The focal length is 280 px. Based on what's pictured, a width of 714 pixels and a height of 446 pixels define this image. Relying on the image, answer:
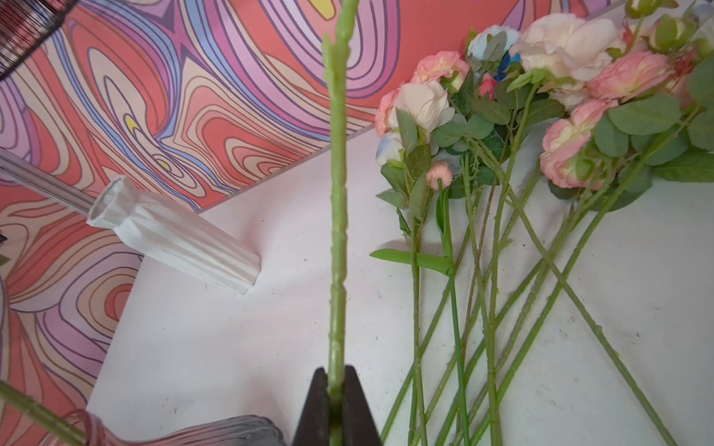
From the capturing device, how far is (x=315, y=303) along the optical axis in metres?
0.40

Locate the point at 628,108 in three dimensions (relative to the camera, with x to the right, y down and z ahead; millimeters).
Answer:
(235, -94, 269)

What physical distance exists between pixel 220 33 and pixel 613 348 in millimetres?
601

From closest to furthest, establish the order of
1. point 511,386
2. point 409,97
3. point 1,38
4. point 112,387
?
point 511,386 → point 409,97 → point 1,38 → point 112,387

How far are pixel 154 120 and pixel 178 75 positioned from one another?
0.407 ft

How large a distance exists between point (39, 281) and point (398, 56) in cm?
87.1

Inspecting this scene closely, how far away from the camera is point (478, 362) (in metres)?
0.28

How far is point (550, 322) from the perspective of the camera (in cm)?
27.7

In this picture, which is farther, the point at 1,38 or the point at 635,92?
the point at 1,38

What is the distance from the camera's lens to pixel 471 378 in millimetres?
281

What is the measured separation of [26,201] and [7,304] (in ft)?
0.72

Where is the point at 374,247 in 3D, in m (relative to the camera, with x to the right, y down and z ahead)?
(0.022, 0.032, 0.403)

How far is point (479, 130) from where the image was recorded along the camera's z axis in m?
0.34

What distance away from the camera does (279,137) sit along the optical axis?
1.903ft

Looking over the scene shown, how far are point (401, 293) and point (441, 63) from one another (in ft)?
0.92

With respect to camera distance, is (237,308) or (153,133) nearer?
(237,308)

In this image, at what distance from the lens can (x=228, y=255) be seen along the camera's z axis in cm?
42.8

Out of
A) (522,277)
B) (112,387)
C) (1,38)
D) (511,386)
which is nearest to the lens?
(511,386)

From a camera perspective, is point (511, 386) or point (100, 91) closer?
point (511, 386)

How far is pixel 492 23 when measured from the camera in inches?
17.69

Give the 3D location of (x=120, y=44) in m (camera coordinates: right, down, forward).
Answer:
(-0.391, -0.278, 0.426)

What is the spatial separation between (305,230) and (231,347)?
0.21 meters

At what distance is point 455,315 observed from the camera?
0.991 feet
